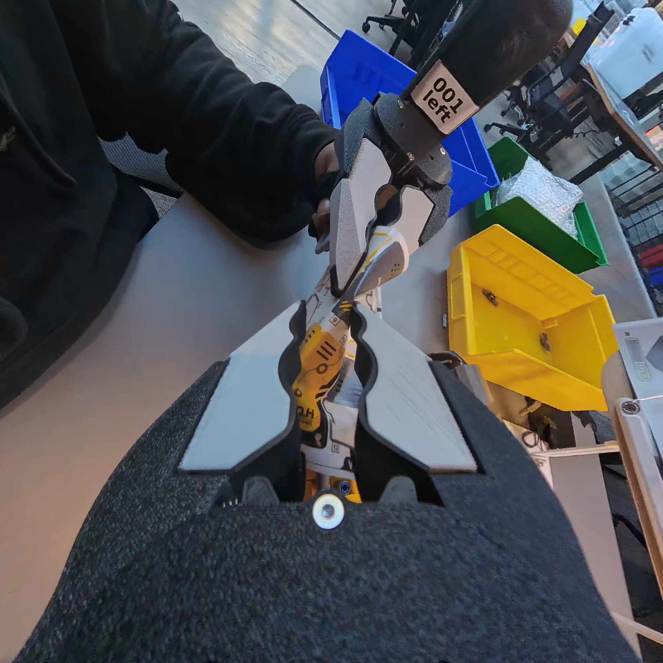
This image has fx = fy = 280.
Q1. More than 3100 mm between the camera and the spot at x=255, y=30? Reply YES or NO.
A1. NO

Q2. the depth at the spot at x=25, y=335? [mm]
A2. 176

Q3. Give me the range from the camera to the spot at x=504, y=396. [mm]
A3. 435

